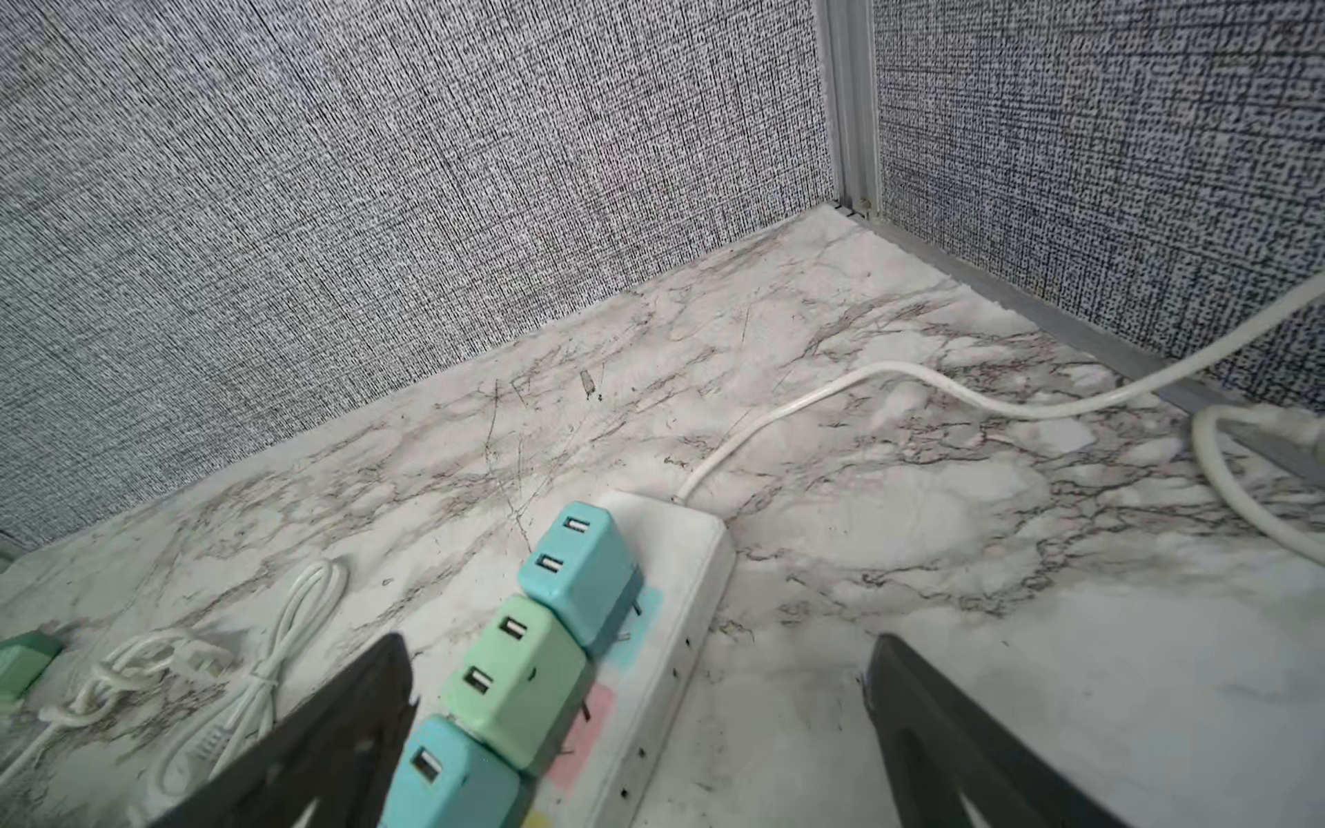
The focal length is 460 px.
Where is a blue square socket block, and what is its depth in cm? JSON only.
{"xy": [582, 576], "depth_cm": 18.0}
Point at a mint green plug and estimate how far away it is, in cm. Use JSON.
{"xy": [508, 694], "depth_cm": 15.4}
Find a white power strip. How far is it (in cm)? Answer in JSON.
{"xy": [591, 786], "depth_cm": 16.6}
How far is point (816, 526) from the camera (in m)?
0.241
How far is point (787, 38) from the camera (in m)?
0.467
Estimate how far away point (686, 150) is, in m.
0.509
